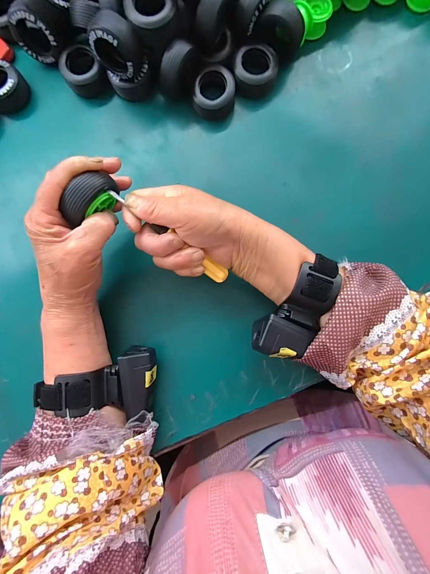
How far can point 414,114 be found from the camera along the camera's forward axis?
29.2 centimetres

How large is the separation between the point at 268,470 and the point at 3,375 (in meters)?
0.295

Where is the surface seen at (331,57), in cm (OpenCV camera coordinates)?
(13.6, -26.7, 29.4)

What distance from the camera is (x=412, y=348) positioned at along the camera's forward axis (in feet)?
0.621

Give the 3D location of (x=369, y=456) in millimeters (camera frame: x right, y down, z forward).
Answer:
(111, 122, 181)

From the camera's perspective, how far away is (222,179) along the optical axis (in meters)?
0.290

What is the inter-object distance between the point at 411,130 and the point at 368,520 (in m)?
0.373

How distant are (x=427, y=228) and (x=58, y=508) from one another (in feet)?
1.424

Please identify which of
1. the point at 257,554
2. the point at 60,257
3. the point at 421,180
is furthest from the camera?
the point at 421,180

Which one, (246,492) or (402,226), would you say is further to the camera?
(402,226)

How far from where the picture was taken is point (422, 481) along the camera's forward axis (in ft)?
0.524

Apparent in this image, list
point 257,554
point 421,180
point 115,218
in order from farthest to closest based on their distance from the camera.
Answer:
point 421,180 > point 115,218 > point 257,554

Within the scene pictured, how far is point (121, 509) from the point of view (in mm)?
217

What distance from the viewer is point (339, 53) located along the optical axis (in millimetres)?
294

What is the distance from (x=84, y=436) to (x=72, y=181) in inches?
8.04

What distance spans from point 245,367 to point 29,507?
20.5 cm

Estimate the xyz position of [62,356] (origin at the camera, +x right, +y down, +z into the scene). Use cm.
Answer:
(-13.2, 6.0, 21.9)

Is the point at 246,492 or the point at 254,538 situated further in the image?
the point at 246,492

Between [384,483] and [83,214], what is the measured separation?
0.284 meters

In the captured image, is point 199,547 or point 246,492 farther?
point 246,492

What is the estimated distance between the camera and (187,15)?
245 mm

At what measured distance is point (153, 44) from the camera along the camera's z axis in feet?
0.806

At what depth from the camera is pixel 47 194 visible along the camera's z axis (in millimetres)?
188
